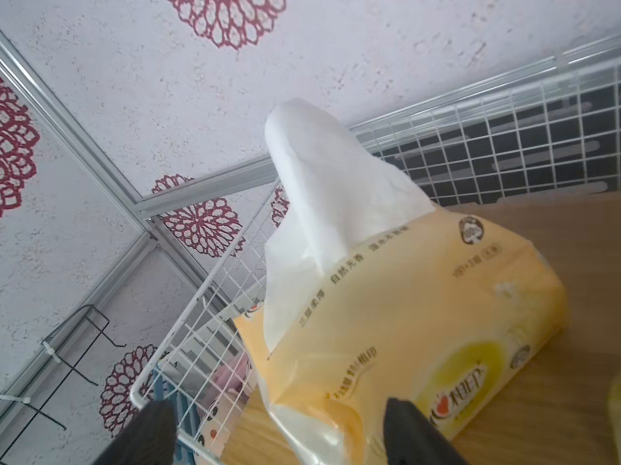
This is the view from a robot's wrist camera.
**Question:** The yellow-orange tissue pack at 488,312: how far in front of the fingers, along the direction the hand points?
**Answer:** 0.041 metres or so.

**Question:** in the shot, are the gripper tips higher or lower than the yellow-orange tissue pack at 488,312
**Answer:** In the shot, the gripper tips appear lower than the yellow-orange tissue pack at 488,312.

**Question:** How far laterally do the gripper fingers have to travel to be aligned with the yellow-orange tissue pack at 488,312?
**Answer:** Roughly 0.080 metres right for the yellow-orange tissue pack at 488,312.

